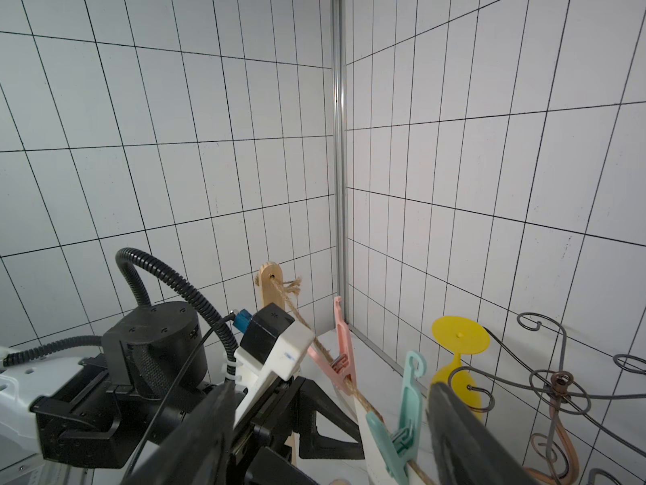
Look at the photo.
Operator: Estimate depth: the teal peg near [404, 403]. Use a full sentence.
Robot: The distance between the lens and the teal peg near [404, 403] is 162 millimeters.
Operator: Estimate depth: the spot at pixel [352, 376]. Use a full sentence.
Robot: The distance between the lens and the spot at pixel [352, 376] is 214 millimeters.
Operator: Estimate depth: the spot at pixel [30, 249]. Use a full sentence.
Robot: The distance between the lens and the spot at pixel [30, 249] is 531 millimeters.
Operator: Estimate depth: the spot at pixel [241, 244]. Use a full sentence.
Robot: The distance between the lens and the spot at pixel [241, 244] is 755 millimeters.
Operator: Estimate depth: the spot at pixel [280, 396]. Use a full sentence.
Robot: The distance between the lens and the spot at pixel [280, 396] is 247 millimeters.
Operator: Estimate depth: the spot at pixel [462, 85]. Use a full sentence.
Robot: The distance between the lens and the spot at pixel [462, 85] is 495 millimeters.
